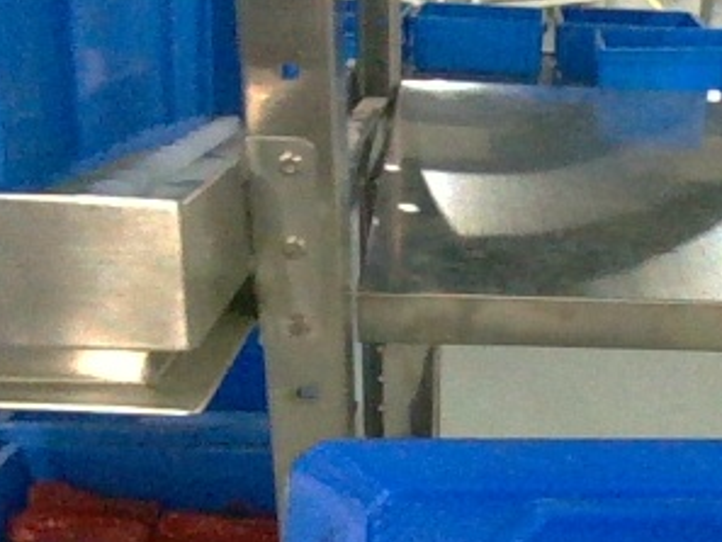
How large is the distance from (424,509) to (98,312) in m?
0.410

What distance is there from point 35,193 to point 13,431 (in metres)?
0.746

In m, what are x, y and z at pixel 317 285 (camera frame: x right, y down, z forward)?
(-0.025, 0.010, 0.594)

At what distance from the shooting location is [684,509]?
0.061 metres

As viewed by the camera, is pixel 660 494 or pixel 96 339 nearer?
pixel 660 494

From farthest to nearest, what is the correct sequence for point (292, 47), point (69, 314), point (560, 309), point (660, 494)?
point (560, 309) → point (292, 47) → point (69, 314) → point (660, 494)

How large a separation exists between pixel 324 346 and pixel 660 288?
0.252m

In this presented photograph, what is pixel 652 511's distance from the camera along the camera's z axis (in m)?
0.061

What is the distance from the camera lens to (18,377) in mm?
474

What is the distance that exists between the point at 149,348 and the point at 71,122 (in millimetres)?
165

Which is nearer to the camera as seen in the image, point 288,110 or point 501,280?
point 288,110

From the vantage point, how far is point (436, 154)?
971 millimetres

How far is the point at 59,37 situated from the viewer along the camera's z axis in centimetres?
54.9

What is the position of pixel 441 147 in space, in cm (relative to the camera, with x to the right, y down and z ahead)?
(8.0, -12.1, 99.7)

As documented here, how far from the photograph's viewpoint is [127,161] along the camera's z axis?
1.807 ft

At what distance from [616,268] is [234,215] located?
0.315 metres

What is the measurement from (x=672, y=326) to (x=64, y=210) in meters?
0.419

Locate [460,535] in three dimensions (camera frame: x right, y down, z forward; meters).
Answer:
(0.006, 0.017, 0.062)

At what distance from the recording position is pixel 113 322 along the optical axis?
1.500ft

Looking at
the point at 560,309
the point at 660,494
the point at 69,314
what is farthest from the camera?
the point at 560,309

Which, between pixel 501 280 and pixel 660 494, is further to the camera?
pixel 501 280

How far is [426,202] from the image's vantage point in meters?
0.849

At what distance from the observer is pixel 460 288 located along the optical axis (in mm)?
689
